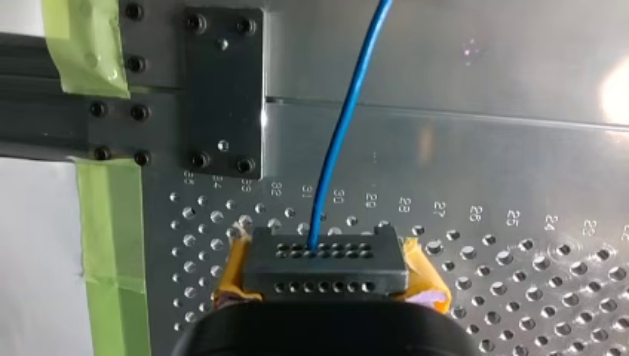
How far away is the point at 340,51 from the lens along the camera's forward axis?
0.249 metres

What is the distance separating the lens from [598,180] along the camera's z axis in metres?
0.238

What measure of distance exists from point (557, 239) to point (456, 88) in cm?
10.2

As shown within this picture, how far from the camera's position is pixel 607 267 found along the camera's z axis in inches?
9.83

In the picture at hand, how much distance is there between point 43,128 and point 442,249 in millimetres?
283

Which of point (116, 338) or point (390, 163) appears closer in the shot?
point (390, 163)

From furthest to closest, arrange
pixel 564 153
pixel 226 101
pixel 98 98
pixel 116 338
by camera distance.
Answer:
pixel 116 338 > pixel 98 98 > pixel 226 101 > pixel 564 153

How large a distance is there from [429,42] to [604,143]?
105 millimetres

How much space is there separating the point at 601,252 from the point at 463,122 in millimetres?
106

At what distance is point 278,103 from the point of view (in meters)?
0.265

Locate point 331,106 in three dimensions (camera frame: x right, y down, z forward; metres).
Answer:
(0.009, -0.049, 0.258)

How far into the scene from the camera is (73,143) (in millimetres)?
312

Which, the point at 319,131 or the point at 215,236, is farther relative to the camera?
the point at 215,236

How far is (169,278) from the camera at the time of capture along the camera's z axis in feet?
1.043

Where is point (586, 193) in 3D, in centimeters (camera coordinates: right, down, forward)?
(14.5, 0.2, 24.1)

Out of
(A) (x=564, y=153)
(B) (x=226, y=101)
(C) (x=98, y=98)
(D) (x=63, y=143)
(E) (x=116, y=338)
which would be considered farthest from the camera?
(E) (x=116, y=338)

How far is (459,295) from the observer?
273 mm

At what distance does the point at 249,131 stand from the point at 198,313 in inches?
5.58

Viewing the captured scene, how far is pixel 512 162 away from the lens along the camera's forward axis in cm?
24.5

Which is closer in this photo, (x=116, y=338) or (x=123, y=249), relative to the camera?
(x=123, y=249)

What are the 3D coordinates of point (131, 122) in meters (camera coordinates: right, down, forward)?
(-0.120, -0.044, 0.290)

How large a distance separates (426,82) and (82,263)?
27.3 cm

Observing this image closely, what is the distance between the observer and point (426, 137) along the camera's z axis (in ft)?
0.825
